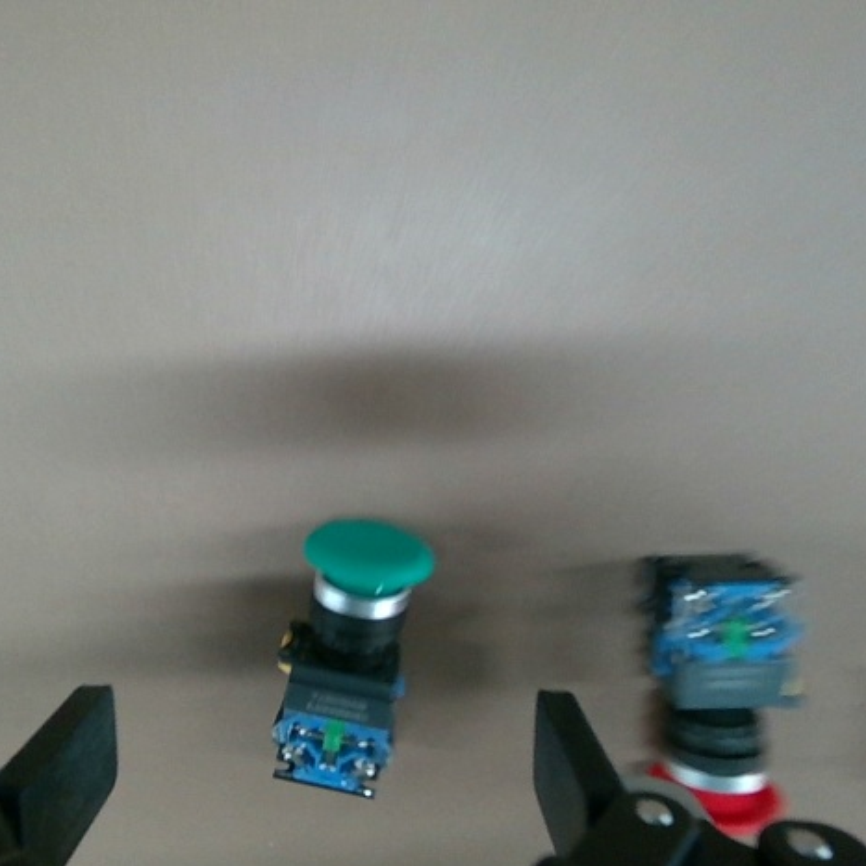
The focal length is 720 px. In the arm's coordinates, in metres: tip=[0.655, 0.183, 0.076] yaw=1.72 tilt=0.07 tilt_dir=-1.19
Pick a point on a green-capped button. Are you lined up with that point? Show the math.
Green-capped button: pixel (347, 640)
Going straight down, the gripper lands at: (351, 628)
Offset right in the image ≈ -0.002 m
Offset up in the image ≈ -0.005 m
Image right, in the arm's axes = (cos(yaw), sin(yaw)) = (cos(1.72), sin(1.72)) = (-0.149, 0.989)
Image up, in the arm's axes = (-sin(yaw), cos(yaw)) = (-0.989, -0.149)
Move = offset right · image right + offset up · image up = -0.002 · (-0.149, 0.989) + (-0.005) · (-0.989, -0.149) = (0.005, -0.001) m
New position = tip + move = (0.655, 0.183) + (0.005, -0.001) = (0.660, 0.182) m
Length of the move = √(0.005² + (-0.001)²) = 0.005 m
Lined up (within 0.02 m)? 0.005 < 0.02, so yes
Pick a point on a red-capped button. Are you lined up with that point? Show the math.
Red-capped button: pixel (725, 692)
Going straight down, the gripper lands at: (351, 628)
Offset right in the image ≈ 0.109 m
Offset up in the image ≈ -0.019 m
Image right, in the arm's axes = (cos(yaw), sin(yaw)) = (cos(1.72), sin(1.72)) = (-0.149, 0.989)
Image up, in the arm's axes = (-sin(yaw), cos(yaw)) = (-0.989, -0.149)
Move = offset right · image right + offset up · image up = 0.109 · (-0.149, 0.989) + (-0.019) · (-0.989, -0.149) = (0.003, 0.111) m
New position = tip + move = (0.655, 0.183) + (0.003, 0.111) = (0.658, 0.294) m
Length of the move = √(0.003² + 0.111²) = 0.111 m
Lined up (within 0.02 m)? 0.111 ≥ 0.02, so no
